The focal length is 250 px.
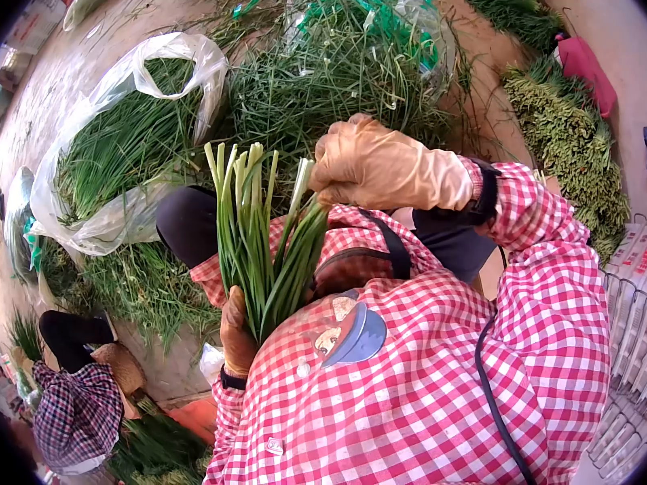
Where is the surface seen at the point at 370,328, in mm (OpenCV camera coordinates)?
(40, 74, 203)

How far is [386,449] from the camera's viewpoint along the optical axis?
31.32 inches

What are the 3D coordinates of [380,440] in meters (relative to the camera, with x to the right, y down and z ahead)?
(0.229, 0.848, 0.800)

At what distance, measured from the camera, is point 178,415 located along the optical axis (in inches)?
34.01

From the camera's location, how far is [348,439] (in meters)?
0.117

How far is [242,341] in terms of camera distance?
272 mm

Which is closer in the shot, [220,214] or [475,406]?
[475,406]

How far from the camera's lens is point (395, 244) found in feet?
1.118

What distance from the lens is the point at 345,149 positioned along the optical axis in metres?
0.201

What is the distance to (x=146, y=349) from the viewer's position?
0.837 meters

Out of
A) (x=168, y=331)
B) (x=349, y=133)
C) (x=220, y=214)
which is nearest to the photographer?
(x=349, y=133)

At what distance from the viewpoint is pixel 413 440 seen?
801mm

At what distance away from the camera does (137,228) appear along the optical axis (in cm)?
53.9

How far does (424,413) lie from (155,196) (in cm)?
61.7

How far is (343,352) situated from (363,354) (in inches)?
0.64

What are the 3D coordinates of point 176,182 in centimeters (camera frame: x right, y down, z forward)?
(-33.3, -13.2, 48.1)

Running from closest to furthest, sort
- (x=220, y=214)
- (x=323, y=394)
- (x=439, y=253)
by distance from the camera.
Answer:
(x=323, y=394)
(x=220, y=214)
(x=439, y=253)

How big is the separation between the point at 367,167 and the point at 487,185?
0.359ft

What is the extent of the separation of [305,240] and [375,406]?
0.184m

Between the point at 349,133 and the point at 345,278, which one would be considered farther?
the point at 345,278

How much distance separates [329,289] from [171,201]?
0.829 ft

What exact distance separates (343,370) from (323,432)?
0.176ft
